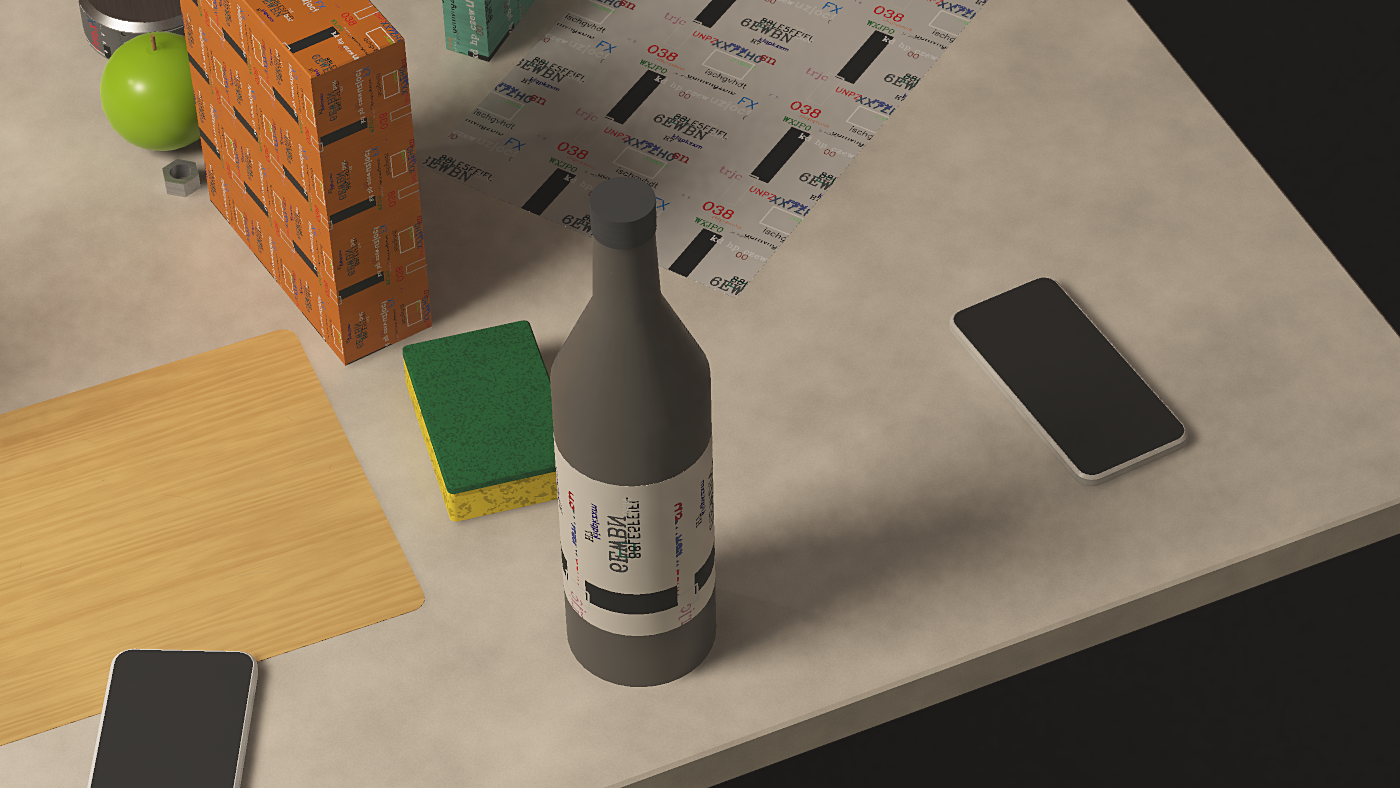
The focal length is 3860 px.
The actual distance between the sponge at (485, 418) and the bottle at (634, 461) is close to 0.23 meters.
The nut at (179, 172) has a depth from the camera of 2.19 meters.
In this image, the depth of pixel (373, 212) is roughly 2.03 meters.
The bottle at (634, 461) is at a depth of 1.81 meters.
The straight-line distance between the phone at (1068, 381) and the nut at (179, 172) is 0.52 meters.
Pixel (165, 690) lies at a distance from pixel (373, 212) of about 0.28 meters.
